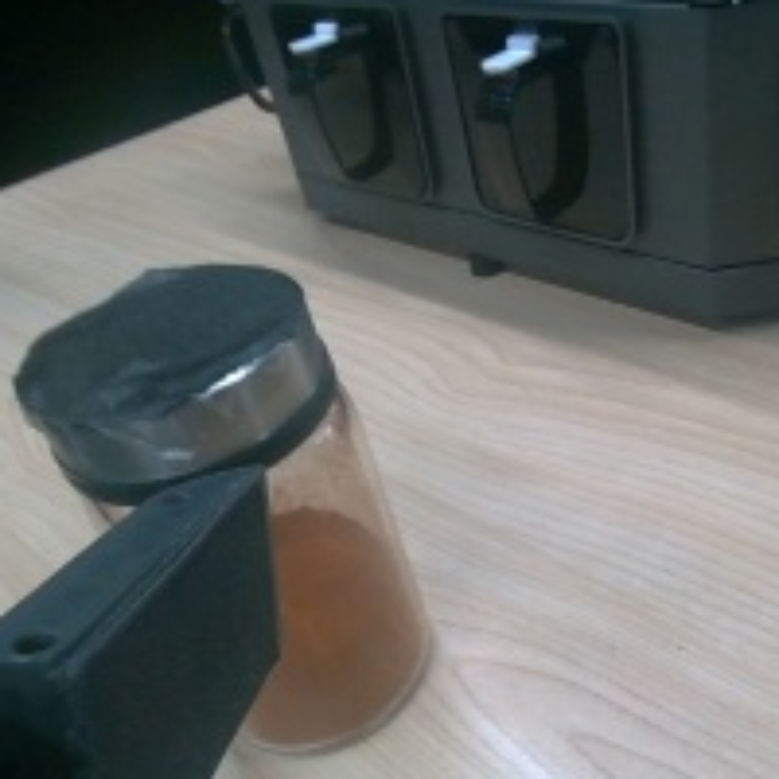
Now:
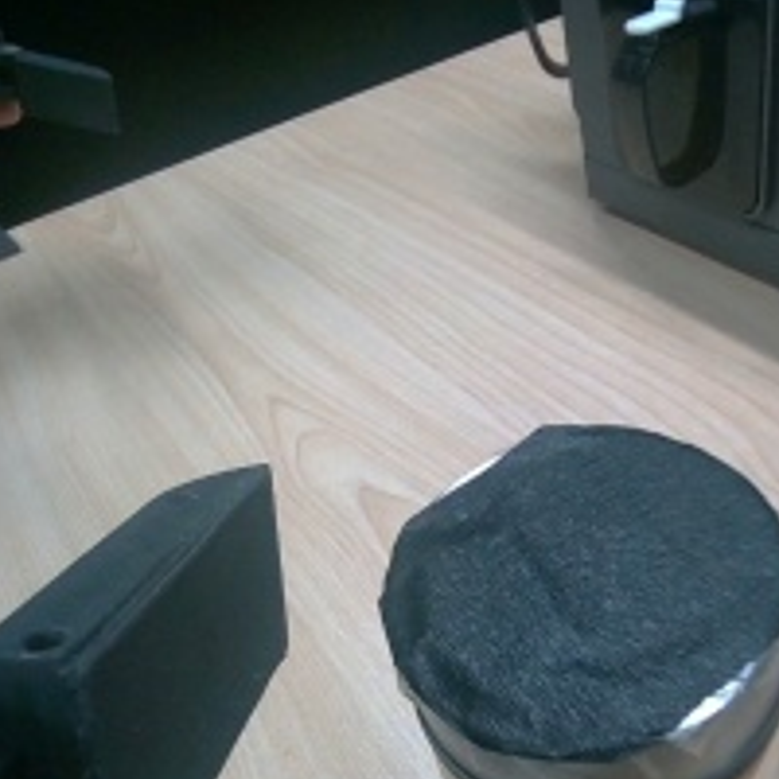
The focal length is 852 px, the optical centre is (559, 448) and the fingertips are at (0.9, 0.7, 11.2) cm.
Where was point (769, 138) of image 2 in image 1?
[423, 132]
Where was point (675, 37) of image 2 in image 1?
[334, 54]
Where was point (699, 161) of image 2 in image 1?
[379, 159]
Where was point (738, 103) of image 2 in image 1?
[396, 108]
